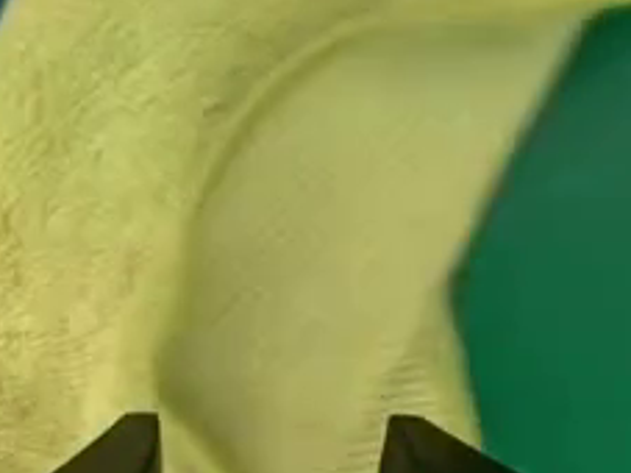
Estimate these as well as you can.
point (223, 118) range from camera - 14 centimeters
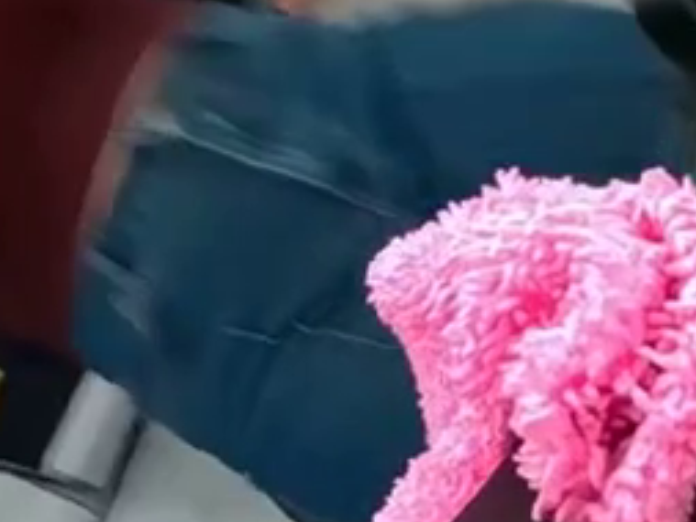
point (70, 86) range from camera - 61 centimeters
